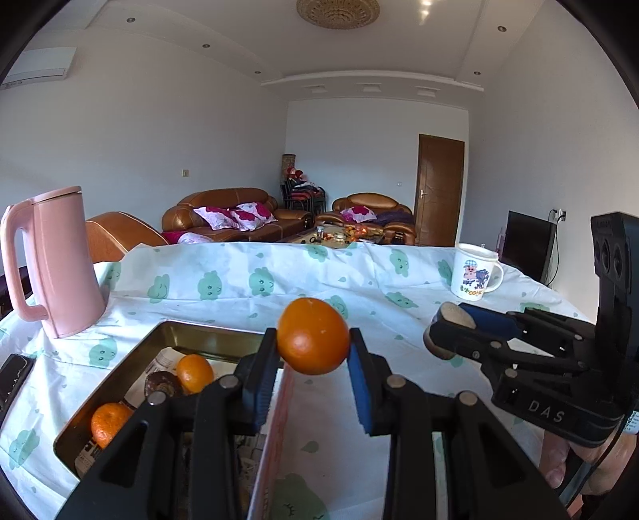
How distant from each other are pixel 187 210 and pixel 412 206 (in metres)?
3.601

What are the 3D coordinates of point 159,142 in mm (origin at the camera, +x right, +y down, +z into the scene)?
(-1672, -1430, 1996)

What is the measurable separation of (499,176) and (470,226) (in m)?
1.319

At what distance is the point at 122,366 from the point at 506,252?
239.5 centimetres

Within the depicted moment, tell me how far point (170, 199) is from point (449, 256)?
9.171ft

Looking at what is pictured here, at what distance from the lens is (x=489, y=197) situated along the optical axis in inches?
99.37

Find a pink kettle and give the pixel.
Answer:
(56,260)

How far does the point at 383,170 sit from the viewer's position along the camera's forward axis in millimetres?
3984

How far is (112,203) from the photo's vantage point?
1671mm

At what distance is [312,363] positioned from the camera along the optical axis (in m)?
0.098

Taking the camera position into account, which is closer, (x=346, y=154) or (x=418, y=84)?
(x=418, y=84)

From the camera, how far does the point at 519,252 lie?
140.0cm

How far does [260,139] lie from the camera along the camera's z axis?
143.92 inches

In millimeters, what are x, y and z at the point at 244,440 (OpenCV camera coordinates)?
(-54, 131, 154)

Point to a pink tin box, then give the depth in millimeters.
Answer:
(200, 344), 240 millimeters

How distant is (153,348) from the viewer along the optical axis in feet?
0.687

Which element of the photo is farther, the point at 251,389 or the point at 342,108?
the point at 342,108

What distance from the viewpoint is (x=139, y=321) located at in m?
0.270
